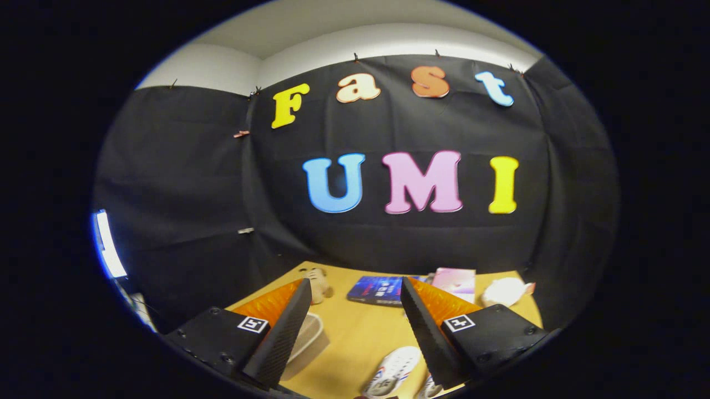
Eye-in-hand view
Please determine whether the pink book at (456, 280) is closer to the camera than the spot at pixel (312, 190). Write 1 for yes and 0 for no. 1
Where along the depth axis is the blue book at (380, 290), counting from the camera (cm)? It's about 61.3 centimetres away.
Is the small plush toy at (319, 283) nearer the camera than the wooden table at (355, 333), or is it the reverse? the wooden table
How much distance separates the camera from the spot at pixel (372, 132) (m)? The spot at pixel (372, 132) sits about 0.780 metres away.
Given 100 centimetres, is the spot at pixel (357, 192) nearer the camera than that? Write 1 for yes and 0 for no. 1
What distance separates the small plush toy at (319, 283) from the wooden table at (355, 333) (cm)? 29.6 centimetres or so.
